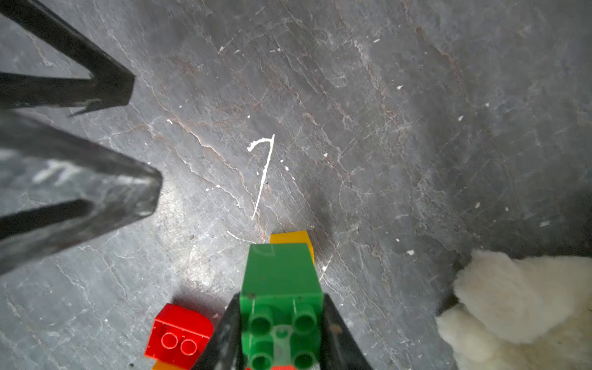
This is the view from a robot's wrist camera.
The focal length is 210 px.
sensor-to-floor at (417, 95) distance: 0.17m
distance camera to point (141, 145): 0.17m
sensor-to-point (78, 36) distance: 0.08m
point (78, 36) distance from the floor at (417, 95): 0.21m
